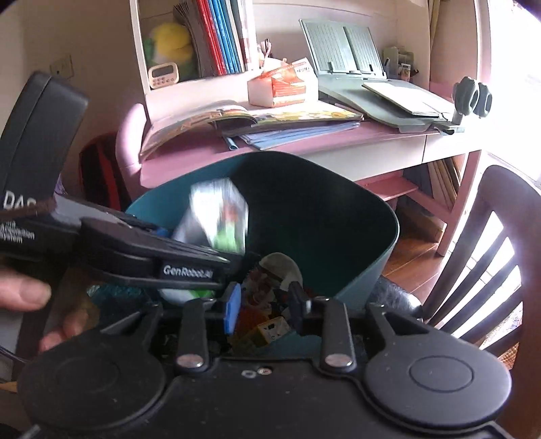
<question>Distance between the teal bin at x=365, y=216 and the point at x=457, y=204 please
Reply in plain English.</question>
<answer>Just about 1.022 meters.</answer>
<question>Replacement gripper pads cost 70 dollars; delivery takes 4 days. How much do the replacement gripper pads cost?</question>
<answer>The replacement gripper pads cost 70 dollars.</answer>
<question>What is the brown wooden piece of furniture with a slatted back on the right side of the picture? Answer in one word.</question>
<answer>Chair</answer>
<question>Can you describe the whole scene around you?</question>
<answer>Your black gripper reaches over a dark teal bin that holds a few mixed items, and part of a hand shows at the left edge. Behind it is a pink and white desk with upright books or folders, magazines and an orange and white packet. A brown wooden chair stands on the right, near a bright area.</answer>
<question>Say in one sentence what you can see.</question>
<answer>A black gripper is over a dark teal bin with some items in it, in front of a pink and white desk with books and papers.</answer>
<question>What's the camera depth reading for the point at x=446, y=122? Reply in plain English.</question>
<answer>0.418 meters, roughly.</answer>
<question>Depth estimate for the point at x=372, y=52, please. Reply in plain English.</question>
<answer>Looks like 0.695 meters.</answer>
